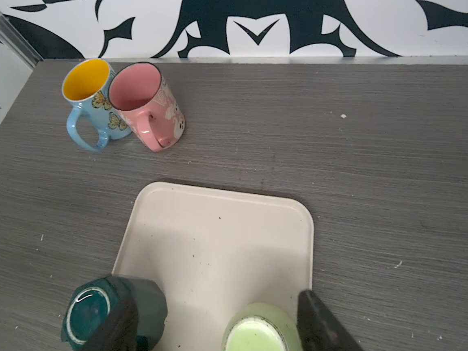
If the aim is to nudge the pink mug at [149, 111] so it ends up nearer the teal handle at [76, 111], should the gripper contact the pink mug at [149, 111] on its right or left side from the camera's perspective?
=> right
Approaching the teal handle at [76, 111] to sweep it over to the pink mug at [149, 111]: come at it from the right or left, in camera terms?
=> left
